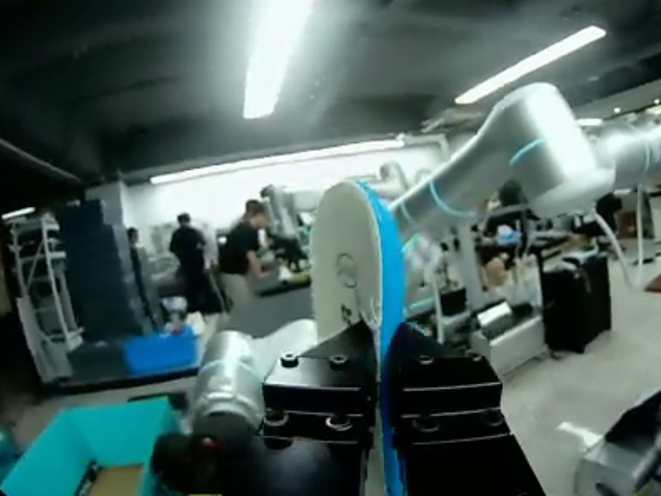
Check whether the surface at [344, 234] lies at a greater depth than the surface at [211, 92]. Yes or no?
no
how far apart the insole near [379, 291] and the surface at [344, 234]
In meters, please. Just the number.
0.03
how far is it the surface at [284, 14] to the surface at [534, 19]
In meters, please. Just the number.
3.32
The surface at [483, 249] and the insole near [379, 291]: which is further from the camera?
surface at [483, 249]
closer one? the surface at [534, 19] / the surface at [524, 321]
surface at [524, 321]
